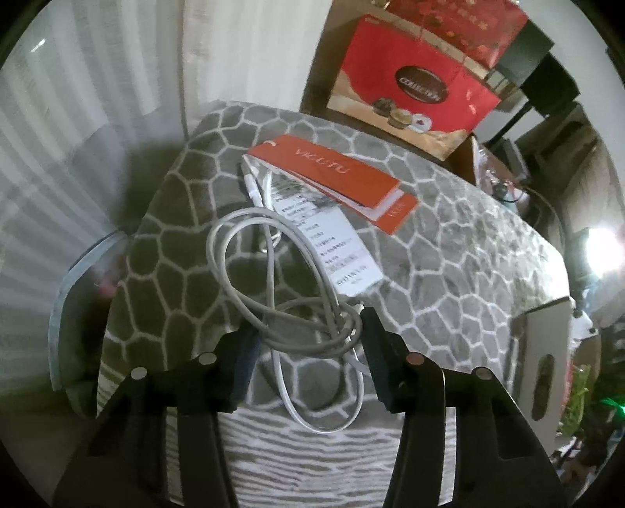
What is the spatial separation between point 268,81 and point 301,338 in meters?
0.327

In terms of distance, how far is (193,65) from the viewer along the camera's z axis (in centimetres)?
14.1

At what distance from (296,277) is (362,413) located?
0.097 m

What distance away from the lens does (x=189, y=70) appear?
0.145 m

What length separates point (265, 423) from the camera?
4.38 inches

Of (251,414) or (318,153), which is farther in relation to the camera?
(318,153)

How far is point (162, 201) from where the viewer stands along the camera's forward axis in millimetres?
143

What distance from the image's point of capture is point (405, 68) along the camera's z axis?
0.338m

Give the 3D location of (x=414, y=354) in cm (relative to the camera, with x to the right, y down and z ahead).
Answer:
(3.7, 3.7, 7.5)

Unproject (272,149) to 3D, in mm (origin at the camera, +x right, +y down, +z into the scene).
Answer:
(-28, -75, 165)

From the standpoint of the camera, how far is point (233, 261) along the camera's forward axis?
0.141 metres

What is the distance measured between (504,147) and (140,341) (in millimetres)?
1233

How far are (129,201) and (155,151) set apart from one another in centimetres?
9.0

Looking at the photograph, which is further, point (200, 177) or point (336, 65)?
point (336, 65)

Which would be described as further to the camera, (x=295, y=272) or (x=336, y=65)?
(x=336, y=65)

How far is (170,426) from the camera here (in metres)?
0.096

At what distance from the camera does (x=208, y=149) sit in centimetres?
16.4
